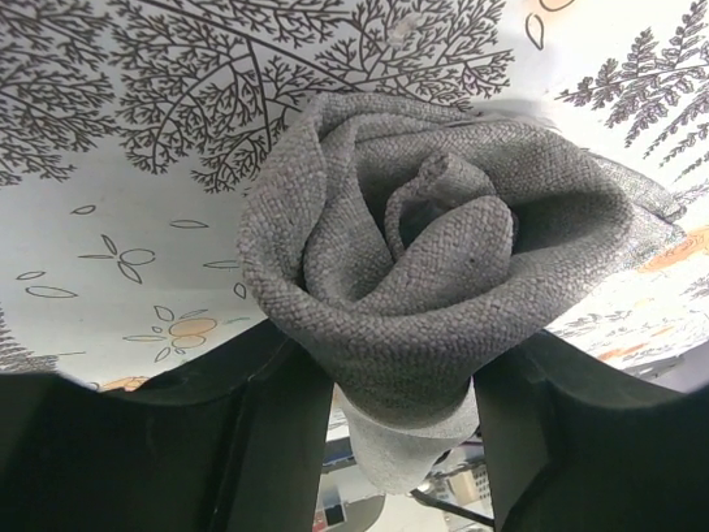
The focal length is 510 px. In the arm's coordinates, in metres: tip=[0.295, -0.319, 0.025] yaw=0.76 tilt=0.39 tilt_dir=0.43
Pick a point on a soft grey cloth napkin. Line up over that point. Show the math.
Soft grey cloth napkin: pixel (403, 199)
Where the gripper would land: (392, 264)
Offset right in the image ≈ -0.001 m
Offset up in the image ≈ 0.054 m
Image right, in the arm's axes = (cos(yaw), sin(yaw)) = (cos(0.76), sin(0.76)) = (0.725, 0.689)
Image up, in the arm's axes = (-sin(yaw), cos(yaw)) = (-0.689, 0.725)
Move = offset right × image right + offset up × image up = -0.001 × (0.725, 0.689) + 0.054 × (-0.689, 0.725) = (-0.038, 0.038) m
New position = tip + move = (0.295, -0.319) + (-0.038, 0.038) = (0.257, -0.281) m
Distance to move = √((-0.038)² + 0.038²) = 0.054 m
Lined up to begin with (within 0.02 m)? 0.054 ≥ 0.02, so no
